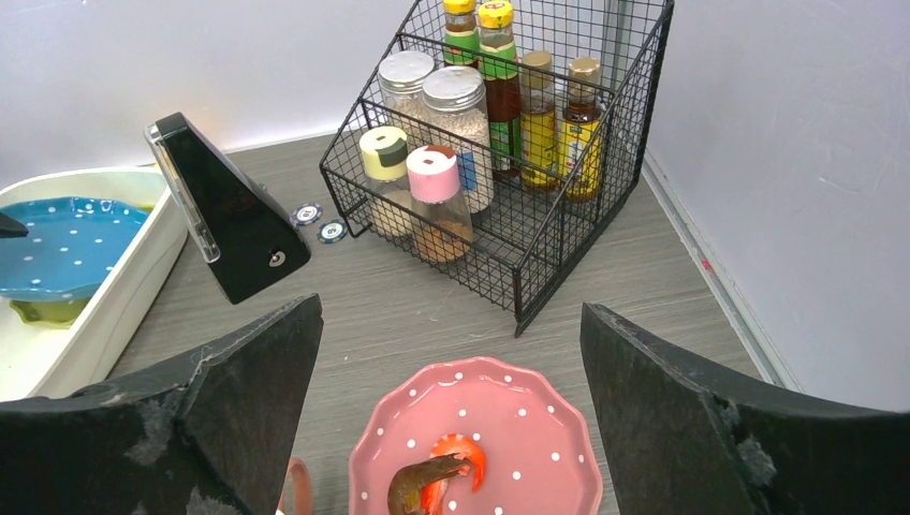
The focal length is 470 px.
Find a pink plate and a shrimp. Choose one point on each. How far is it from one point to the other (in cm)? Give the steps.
Pink plate: at (479, 397), depth ≈ 41.2 cm
Shrimp: at (456, 445), depth ≈ 37.4 cm
Offset across the image ≈ 3.5 cm
Depth offset = 41.2 − 37.4 = 3.8 cm
Straight-line distance = √(offset across the image² + depth offset²) = √(3.5² + 3.8²) = 5.2 cm
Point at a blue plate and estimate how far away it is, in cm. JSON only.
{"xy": [58, 262], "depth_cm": 54.0}
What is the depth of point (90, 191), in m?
0.629
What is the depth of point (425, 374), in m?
0.420
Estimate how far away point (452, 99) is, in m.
0.413
